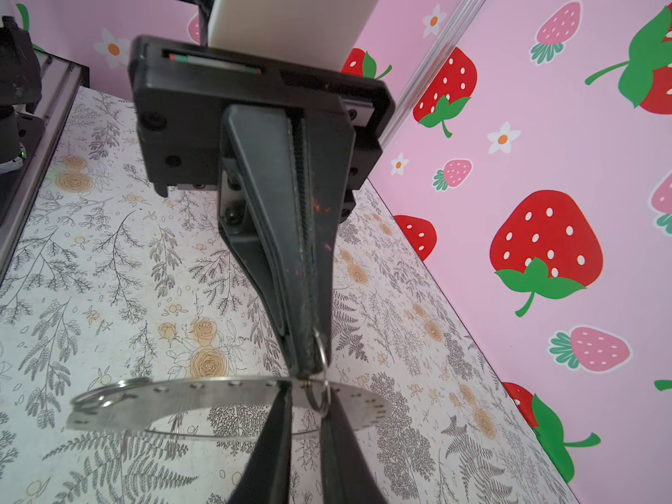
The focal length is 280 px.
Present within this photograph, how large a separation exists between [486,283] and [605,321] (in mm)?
181

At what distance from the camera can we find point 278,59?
106mm

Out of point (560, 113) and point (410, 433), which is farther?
point (560, 113)

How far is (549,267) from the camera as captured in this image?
56.4cm

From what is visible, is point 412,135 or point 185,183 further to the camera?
point 412,135

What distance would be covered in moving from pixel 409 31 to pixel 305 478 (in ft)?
2.779

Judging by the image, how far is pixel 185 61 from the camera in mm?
87

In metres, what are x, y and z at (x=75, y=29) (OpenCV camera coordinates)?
(-0.468, -0.376, 0.451)

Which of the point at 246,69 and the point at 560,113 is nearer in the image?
the point at 246,69

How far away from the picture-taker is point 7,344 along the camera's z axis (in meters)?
0.211

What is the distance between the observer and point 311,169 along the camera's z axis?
0.093 meters

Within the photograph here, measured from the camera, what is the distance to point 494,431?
1.556 ft

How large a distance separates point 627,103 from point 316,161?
0.654 meters

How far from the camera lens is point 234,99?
0.086m

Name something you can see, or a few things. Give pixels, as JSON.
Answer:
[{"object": "small wire ring", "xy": [326, 393]}, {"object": "keyring", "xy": [213, 395]}]

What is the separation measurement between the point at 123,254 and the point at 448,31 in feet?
2.739

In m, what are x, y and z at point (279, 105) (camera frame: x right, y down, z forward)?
(-0.019, -0.046, 0.093)

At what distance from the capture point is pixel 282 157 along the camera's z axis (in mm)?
89
